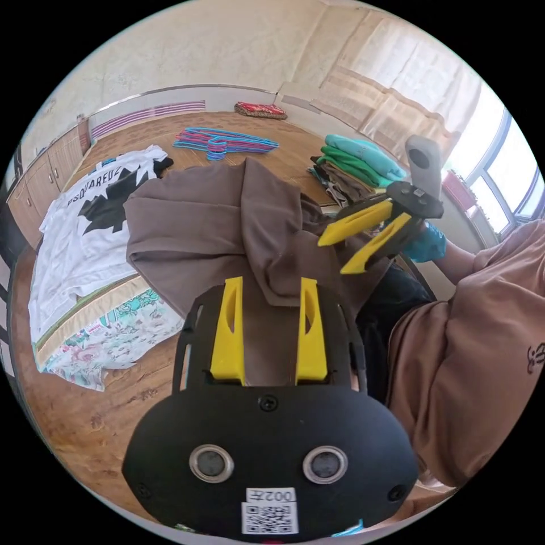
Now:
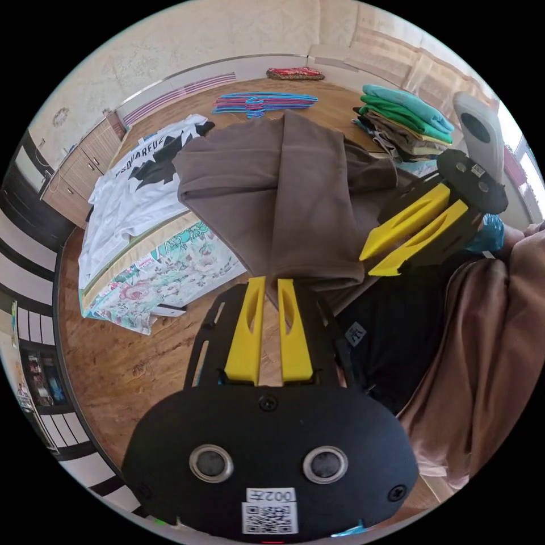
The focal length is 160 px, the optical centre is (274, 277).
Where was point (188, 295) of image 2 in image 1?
[140, 353]
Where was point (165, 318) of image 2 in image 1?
[115, 370]
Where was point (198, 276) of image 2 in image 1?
[149, 336]
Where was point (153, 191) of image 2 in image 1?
[101, 241]
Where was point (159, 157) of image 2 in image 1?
[112, 194]
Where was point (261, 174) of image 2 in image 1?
[216, 238]
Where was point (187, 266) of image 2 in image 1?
[137, 329]
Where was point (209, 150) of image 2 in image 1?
[162, 198]
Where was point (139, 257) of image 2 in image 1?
[88, 322]
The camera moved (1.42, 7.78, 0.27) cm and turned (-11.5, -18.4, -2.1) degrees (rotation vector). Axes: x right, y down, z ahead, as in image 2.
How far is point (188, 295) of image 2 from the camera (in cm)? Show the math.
Same point in image 1: (140, 353)
Lens distortion: too large to triangulate
Estimated depth ≈ 54.5 cm
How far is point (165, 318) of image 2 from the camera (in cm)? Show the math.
Same point in image 1: (115, 370)
Lens distortion: too large to triangulate
Estimated depth ≈ 81.6 cm
